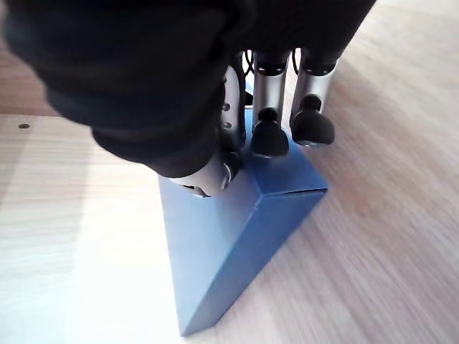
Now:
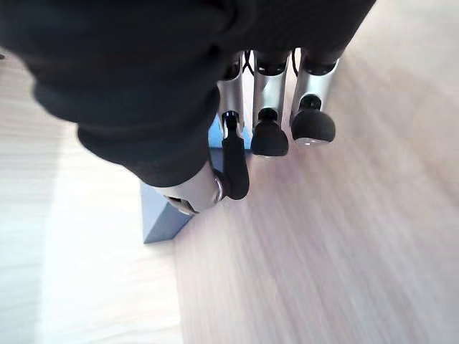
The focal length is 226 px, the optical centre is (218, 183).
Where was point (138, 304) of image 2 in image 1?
out of view
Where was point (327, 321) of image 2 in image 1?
out of view
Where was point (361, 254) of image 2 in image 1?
out of view
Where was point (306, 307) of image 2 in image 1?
out of view
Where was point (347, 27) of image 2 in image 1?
on the gripper
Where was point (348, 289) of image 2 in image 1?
out of view
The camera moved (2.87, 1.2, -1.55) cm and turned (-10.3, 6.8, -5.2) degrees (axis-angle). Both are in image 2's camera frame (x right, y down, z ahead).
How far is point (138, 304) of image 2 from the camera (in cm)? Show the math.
Match in image 1: out of view, so can't triangulate
Depth by eye ≈ 36.1 cm
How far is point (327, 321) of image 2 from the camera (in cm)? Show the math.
Match in image 1: out of view, so can't triangulate
Depth by eye ≈ 14.7 cm
